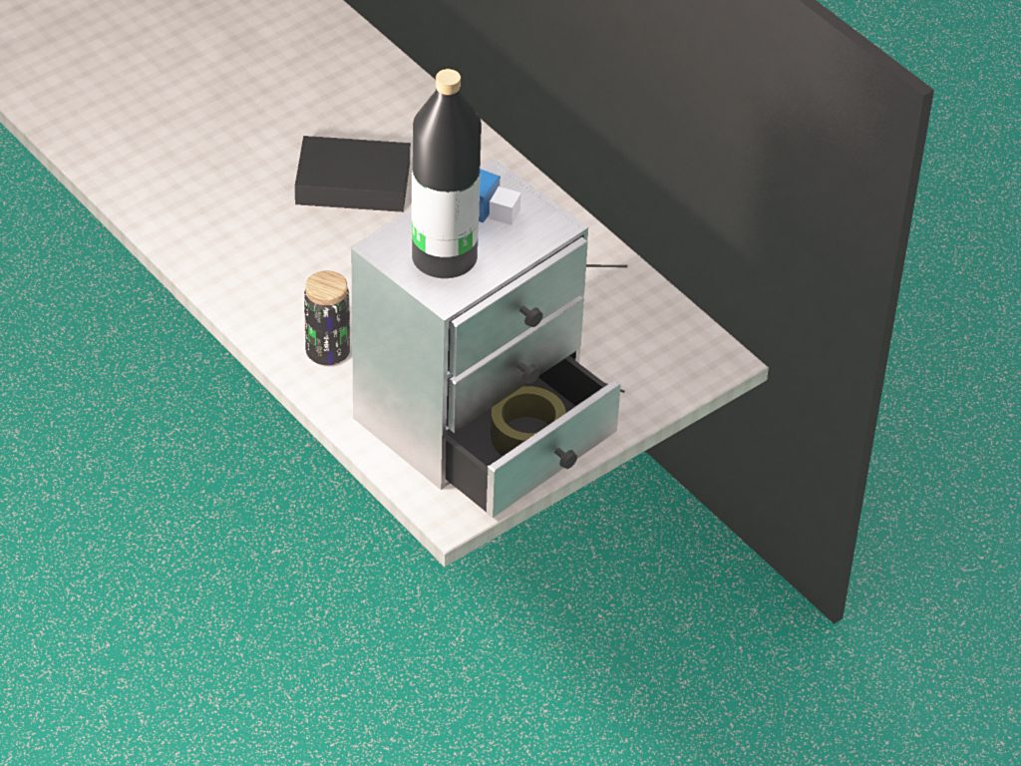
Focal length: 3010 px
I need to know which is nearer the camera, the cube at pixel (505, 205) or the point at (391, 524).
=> the cube at pixel (505, 205)
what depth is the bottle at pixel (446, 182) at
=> 3.86 m
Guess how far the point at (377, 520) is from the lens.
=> 5.12 m
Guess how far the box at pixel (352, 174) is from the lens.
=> 4.55 m
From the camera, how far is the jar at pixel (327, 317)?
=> 4.25 m
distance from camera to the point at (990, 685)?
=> 4.91 m
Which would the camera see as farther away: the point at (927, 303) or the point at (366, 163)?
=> the point at (927, 303)
